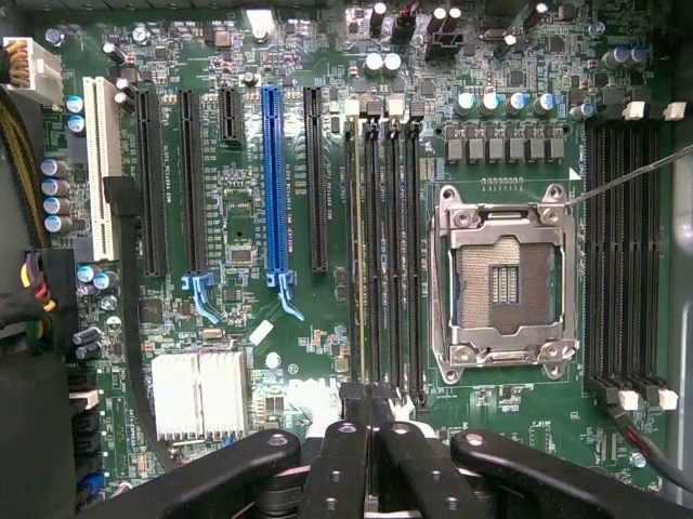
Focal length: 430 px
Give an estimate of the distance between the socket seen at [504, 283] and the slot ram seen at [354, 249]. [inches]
3.2
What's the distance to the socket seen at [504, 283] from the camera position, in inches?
8.7
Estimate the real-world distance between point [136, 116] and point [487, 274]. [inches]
7.5
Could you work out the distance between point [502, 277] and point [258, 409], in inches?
5.7
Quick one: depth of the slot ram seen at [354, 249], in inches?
8.6
